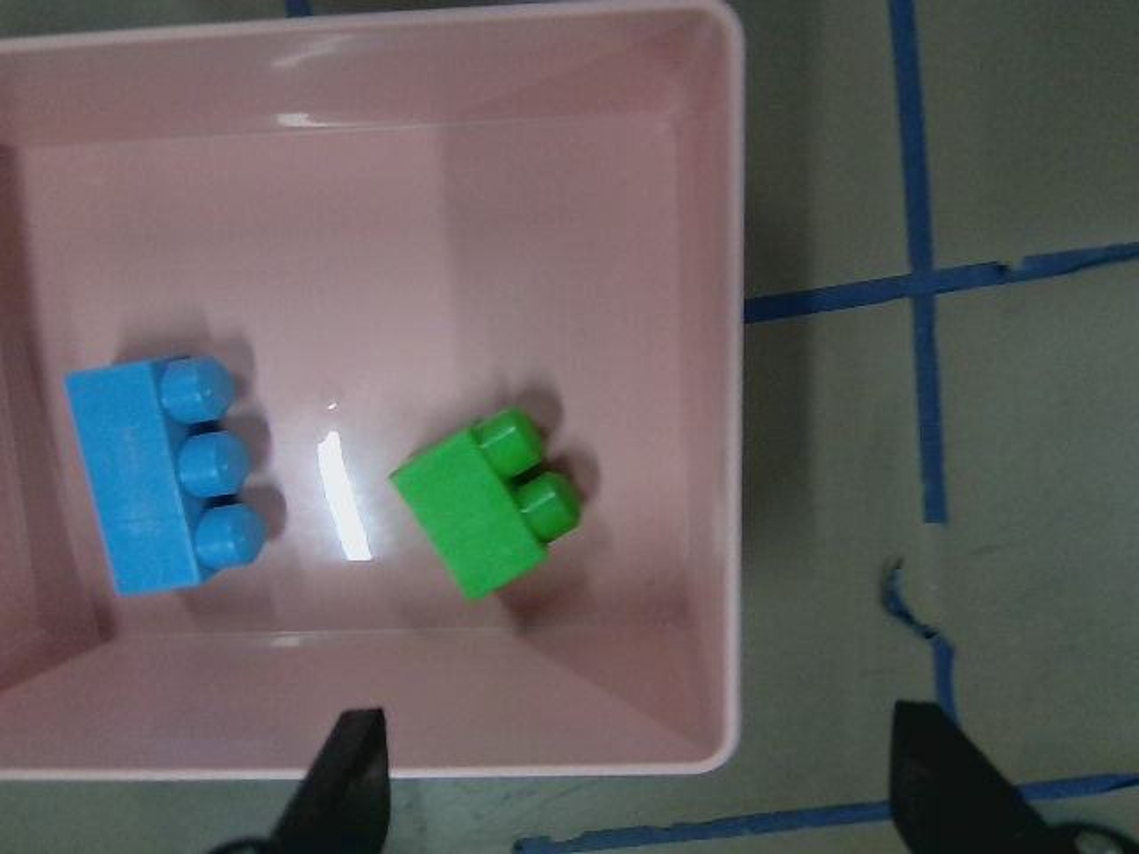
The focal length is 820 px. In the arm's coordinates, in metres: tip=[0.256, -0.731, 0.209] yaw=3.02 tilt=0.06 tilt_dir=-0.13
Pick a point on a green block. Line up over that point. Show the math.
Green block: pixel (488, 525)
Going straight down, the gripper lands at: (628, 517)
Gap right in the image: about -0.057 m
Gap up in the image: about 0.004 m
Image right, in the arm's axes = (cos(yaw), sin(yaw)) = (cos(3.02), sin(3.02)) = (-0.993, 0.121)
Image up, in the arm's axes = (-sin(yaw), cos(yaw)) = (-0.121, -0.993)
Move = gap right * image right + gap up * image up = -0.057 * (-0.993, 0.121) + 0.004 * (-0.121, -0.993) = (0.056, -0.011) m
Target = tip + move = (0.256, -0.731) + (0.056, -0.011) = (0.312, -0.742) m
Distance to move = sqrt(0.056^2 + (-0.011)^2) = 0.057 m
Lined up before moving (within 0.02 m)? 0.057 >= 0.02, so no
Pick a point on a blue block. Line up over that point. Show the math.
Blue block: pixel (168, 472)
Going straight down, the gripper lands at: (628, 517)
Gap right in the image: about -0.184 m
Gap up in the image: about 0.028 m
Image right, in the arm's axes = (cos(yaw), sin(yaw)) = (cos(3.02), sin(3.02)) = (-0.993, 0.121)
Image up, in the arm's axes = (-sin(yaw), cos(yaw)) = (-0.121, -0.993)
Move = gap right * image right + gap up * image up = -0.184 * (-0.993, 0.121) + 0.028 * (-0.121, -0.993) = (0.179, -0.050) m
Target = tip + move = (0.256, -0.731) + (0.179, -0.050) = (0.435, -0.781) m
Distance to move = sqrt(0.179^2 + (-0.050)^2) = 0.186 m
Lined up before moving (within 0.02 m)? 0.186 >= 0.02, so no
